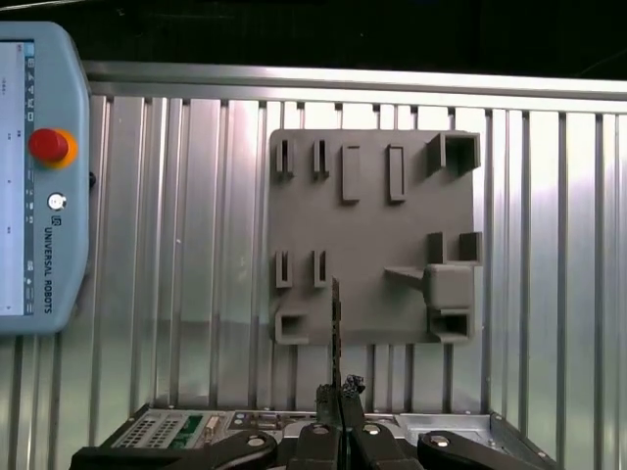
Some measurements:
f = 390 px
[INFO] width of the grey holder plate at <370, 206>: 0.202m
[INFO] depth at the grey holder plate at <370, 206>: 0.393m
